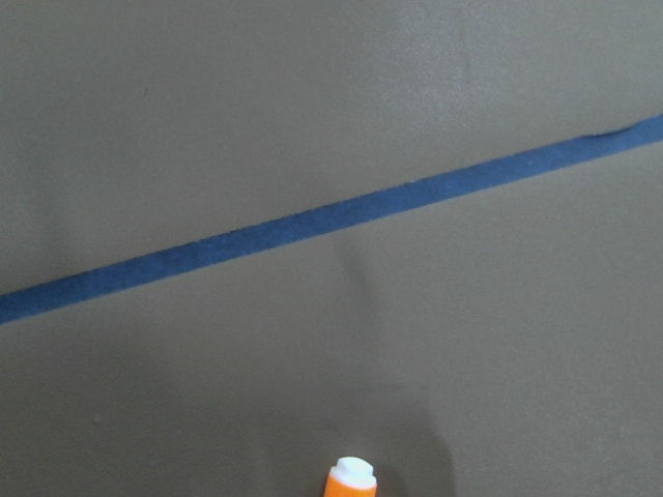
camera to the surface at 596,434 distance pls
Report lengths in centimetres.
approx. 17.0 centimetres
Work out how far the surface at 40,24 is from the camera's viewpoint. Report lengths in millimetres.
approx. 185 millimetres
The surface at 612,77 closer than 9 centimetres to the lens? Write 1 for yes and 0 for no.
0
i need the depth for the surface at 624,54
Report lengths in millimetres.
approx. 191 millimetres
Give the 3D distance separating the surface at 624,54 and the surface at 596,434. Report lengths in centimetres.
approx. 14.7 centimetres
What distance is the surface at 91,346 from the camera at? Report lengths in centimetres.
approx. 16.9 centimetres
